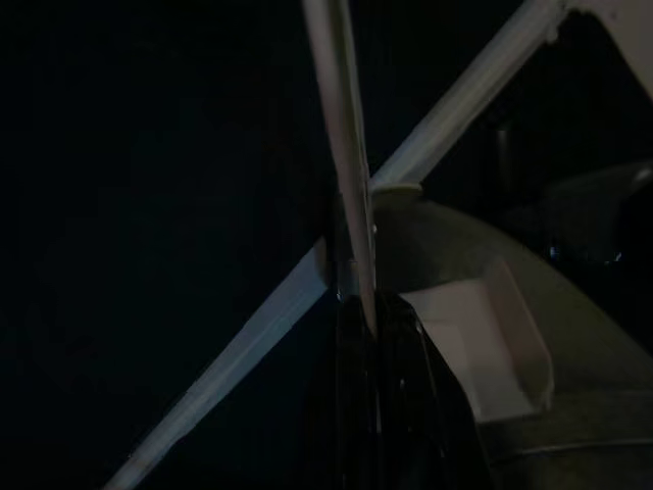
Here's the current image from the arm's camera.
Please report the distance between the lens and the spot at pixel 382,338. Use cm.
about 8.6 centimeters
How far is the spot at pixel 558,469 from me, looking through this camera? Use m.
about 0.104 meters
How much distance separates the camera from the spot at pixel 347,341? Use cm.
about 8.0 centimeters
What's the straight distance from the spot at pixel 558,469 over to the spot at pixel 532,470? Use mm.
about 6 millimeters
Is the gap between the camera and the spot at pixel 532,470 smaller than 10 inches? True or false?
true
